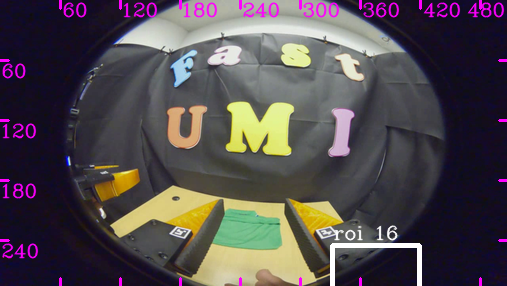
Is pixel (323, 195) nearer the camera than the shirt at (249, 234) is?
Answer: no
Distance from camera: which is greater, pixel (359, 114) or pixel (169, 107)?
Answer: pixel (169, 107)
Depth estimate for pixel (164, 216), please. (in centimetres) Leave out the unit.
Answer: 43.0
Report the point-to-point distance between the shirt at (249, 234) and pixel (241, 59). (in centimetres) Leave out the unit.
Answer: 109.9
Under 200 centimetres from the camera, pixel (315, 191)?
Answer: yes
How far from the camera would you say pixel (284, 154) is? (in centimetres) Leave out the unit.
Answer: 65.6
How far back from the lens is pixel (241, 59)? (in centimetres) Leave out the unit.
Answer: 64.0
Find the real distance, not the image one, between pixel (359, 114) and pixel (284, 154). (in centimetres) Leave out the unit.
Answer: 56.4
